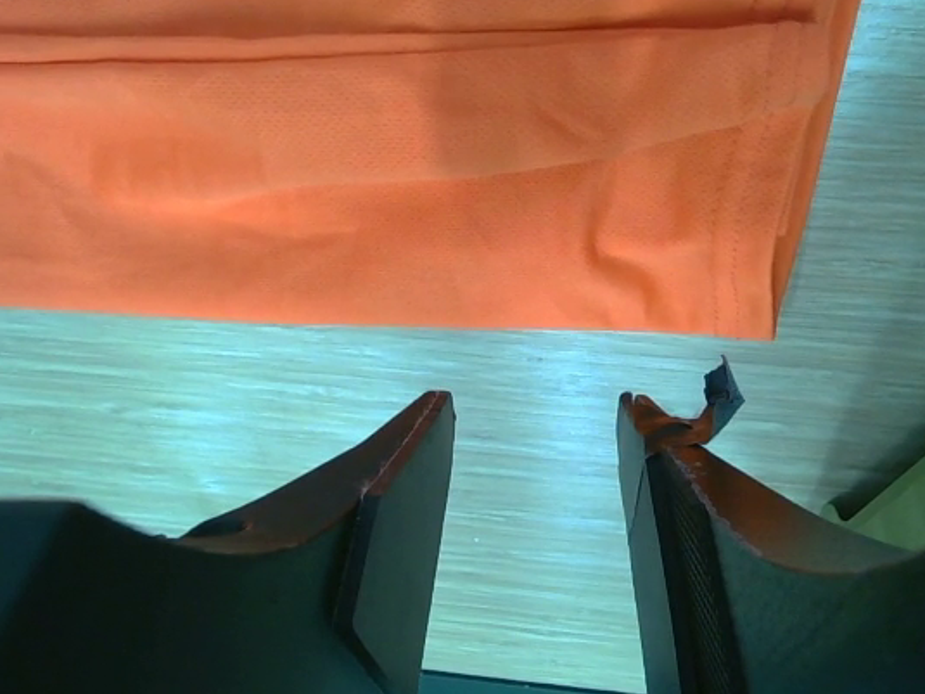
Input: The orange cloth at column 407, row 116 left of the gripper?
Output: yes
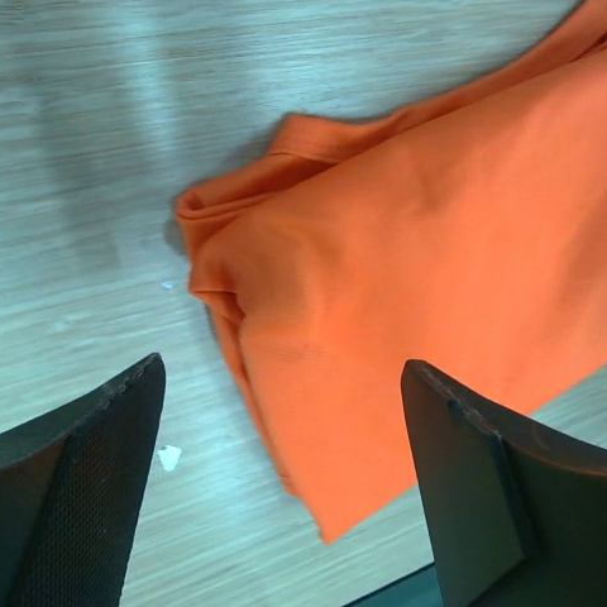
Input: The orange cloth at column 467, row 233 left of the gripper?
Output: no
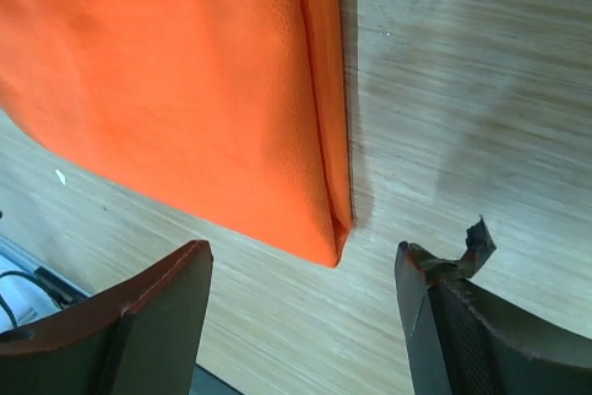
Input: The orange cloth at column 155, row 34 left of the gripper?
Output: yes
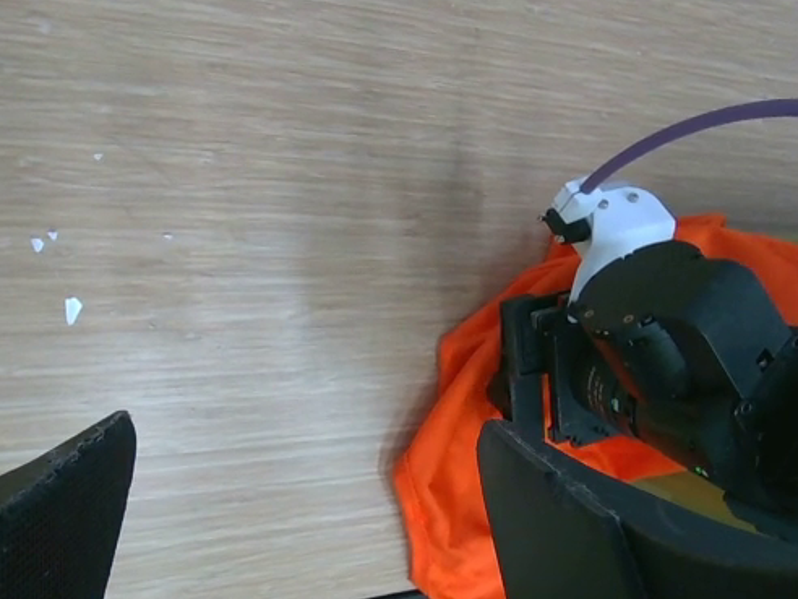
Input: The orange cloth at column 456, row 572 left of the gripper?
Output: no
